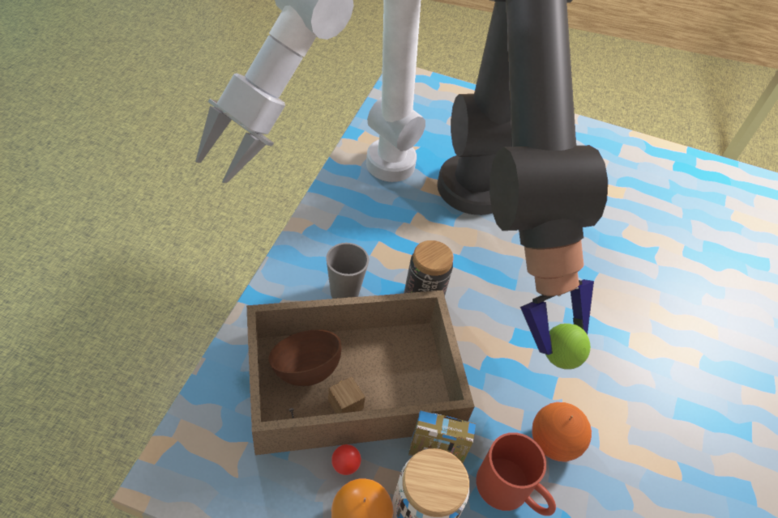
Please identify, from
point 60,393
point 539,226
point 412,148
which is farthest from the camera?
point 60,393

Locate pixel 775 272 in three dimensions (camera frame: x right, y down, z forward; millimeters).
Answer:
(722, 25, 1228)

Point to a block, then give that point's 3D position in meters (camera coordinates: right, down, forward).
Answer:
(346,396), at (-0.060, 0.195, 0.929)

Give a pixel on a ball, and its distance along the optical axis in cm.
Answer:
[346,460], 87.4 cm

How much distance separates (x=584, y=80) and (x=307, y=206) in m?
2.164

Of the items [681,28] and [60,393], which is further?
[681,28]

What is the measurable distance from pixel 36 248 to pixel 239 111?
1482 millimetres

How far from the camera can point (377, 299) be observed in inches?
39.42

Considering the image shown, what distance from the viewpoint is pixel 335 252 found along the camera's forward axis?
104.9cm

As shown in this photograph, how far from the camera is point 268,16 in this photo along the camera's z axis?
3.040 m

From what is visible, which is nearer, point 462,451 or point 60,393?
point 462,451

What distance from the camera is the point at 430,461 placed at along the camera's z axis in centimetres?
81.0

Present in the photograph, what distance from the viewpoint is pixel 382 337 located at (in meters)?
1.044

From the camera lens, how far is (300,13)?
867 mm

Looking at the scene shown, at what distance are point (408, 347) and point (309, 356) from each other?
0.507 feet

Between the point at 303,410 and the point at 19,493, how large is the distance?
3.506 feet

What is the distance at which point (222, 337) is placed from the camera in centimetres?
101.7

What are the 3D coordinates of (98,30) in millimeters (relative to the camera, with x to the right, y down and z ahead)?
(-1253, -987, 2836)

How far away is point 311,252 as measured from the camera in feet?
3.748
